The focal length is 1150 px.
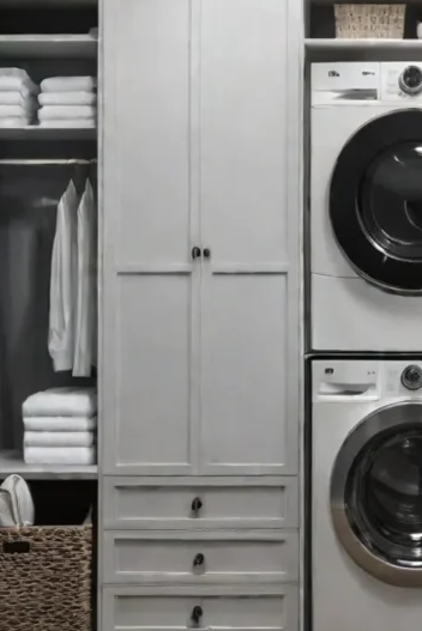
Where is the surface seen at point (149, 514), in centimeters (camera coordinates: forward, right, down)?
(383, -20, 64)

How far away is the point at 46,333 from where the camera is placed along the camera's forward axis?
4.25m

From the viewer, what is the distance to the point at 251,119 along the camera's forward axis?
3.71 m

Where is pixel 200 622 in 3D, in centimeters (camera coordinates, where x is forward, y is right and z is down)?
(384, -3, 99)

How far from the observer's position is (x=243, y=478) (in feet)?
12.4

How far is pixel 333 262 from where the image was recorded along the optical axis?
366cm

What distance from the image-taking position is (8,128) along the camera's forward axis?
3792mm

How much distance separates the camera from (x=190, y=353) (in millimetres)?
3772

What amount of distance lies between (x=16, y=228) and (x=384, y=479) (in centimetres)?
160

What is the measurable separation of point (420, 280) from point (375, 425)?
475 millimetres

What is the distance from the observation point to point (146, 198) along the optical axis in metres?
3.75

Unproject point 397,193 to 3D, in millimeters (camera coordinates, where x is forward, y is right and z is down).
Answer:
(3610, 588, -385)

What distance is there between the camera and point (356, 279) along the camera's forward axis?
3.66 meters

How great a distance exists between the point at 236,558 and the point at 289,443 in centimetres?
41

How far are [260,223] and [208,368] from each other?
0.50 metres

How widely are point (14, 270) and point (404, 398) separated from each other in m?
1.50

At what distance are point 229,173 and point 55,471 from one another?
113 cm

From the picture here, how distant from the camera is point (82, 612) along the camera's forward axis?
3.82 meters
